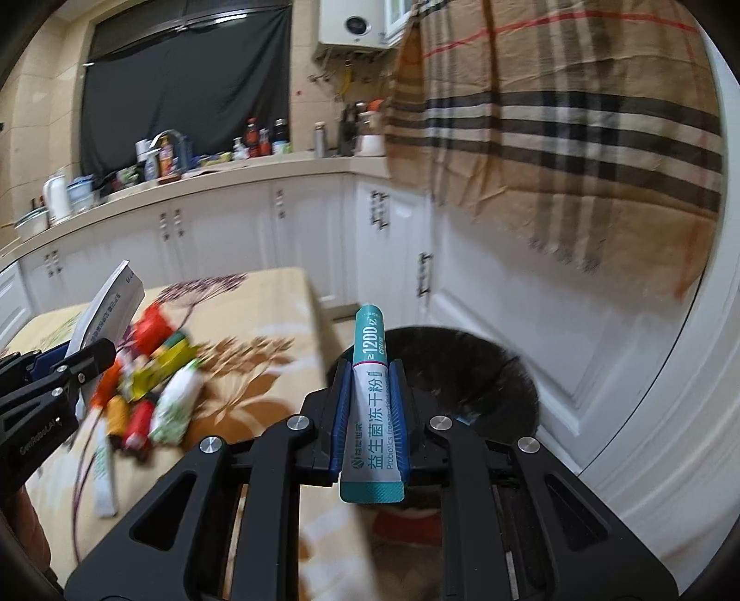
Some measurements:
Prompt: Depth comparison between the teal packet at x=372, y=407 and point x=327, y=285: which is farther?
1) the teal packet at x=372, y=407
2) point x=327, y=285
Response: 2)

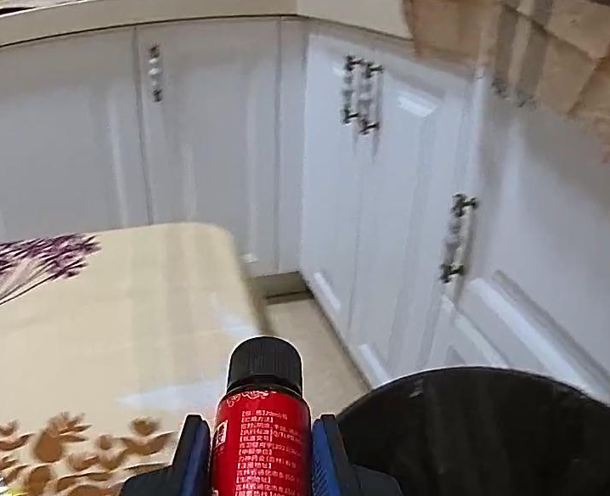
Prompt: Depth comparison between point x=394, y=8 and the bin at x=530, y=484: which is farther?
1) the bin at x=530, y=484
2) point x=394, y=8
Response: 2)

